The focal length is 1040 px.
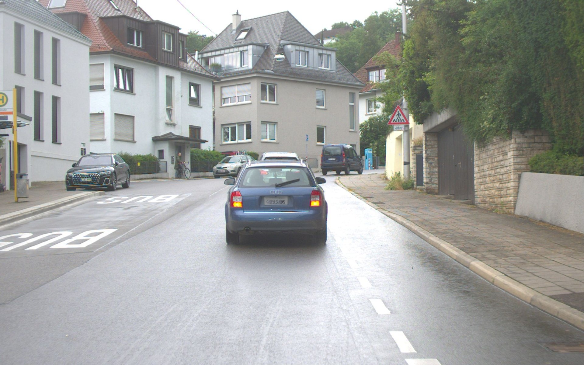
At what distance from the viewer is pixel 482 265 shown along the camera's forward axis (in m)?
13.8

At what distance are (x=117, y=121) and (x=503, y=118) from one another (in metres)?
42.8

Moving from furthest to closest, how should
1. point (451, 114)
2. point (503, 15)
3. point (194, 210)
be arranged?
point (451, 114)
point (194, 210)
point (503, 15)

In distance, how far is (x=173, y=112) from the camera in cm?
6856

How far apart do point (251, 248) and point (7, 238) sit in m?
6.15

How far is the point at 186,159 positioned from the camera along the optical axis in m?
66.0

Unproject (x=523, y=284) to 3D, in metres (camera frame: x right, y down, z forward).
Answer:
(2.62, 1.18, 11.70)

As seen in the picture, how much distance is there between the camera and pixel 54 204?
93.1ft

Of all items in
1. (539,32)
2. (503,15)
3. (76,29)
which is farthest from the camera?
(76,29)

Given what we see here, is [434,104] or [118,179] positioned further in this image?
[118,179]

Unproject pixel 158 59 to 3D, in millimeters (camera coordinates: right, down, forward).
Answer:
(-8453, -7629, 66842)

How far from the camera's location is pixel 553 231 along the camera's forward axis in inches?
699

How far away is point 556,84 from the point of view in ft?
67.6

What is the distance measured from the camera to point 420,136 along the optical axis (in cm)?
4242

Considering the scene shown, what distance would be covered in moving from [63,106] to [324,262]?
39029 millimetres

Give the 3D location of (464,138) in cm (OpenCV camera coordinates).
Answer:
(536, -124, 3204)

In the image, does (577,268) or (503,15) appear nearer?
(577,268)

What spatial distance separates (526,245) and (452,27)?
40.1 feet

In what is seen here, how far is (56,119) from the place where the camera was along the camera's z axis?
50.5 metres

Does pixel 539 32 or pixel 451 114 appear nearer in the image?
pixel 539 32

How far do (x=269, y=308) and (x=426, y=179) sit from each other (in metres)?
28.3

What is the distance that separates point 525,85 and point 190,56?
52.8 metres

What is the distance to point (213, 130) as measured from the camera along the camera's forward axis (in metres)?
74.5
